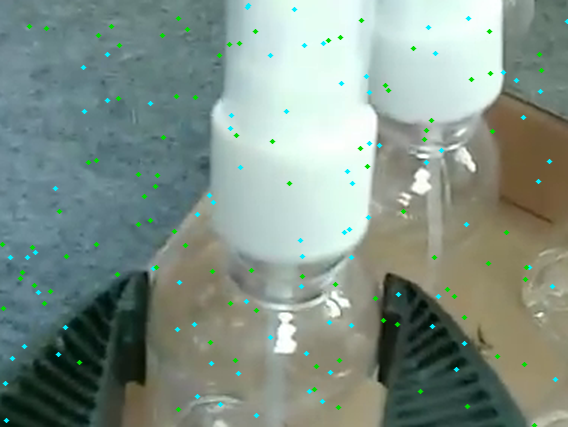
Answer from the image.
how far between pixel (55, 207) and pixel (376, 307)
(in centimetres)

My estimate is 14.3 centimetres.

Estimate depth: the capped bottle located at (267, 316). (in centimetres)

It's 10.2 centimetres away.

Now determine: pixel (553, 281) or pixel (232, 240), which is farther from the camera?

That's pixel (553, 281).

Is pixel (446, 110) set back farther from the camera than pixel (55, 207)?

no

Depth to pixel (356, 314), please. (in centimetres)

10.8 centimetres.

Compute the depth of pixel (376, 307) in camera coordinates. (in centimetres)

11.4 centimetres.

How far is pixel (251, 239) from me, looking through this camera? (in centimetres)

It's roughly 8.9 centimetres from the lens.

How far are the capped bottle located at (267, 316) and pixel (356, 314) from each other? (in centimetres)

Roughly 1.5 centimetres in a straight line.

